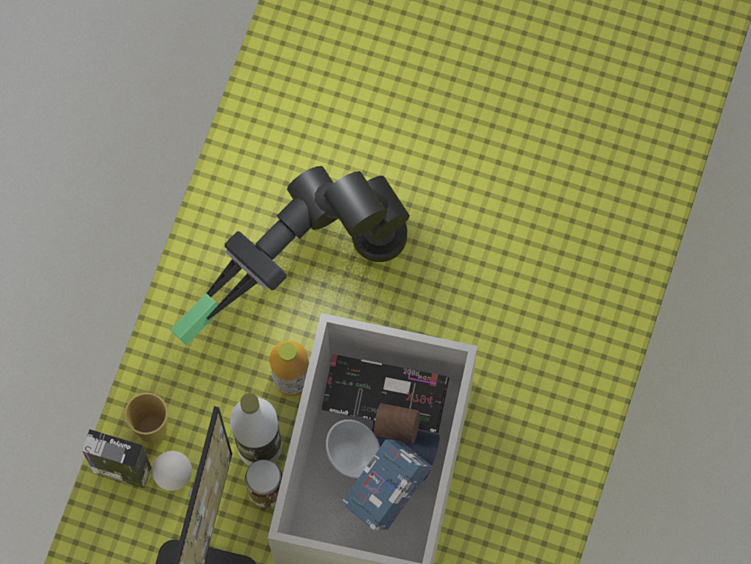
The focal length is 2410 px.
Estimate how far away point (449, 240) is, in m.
4.201
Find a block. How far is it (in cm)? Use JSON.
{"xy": [194, 320], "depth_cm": 399.9}
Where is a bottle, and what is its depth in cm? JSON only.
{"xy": [256, 429], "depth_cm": 388.2}
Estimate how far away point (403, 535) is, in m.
4.045
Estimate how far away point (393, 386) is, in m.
3.974
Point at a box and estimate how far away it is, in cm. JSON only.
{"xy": [386, 485], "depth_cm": 388.4}
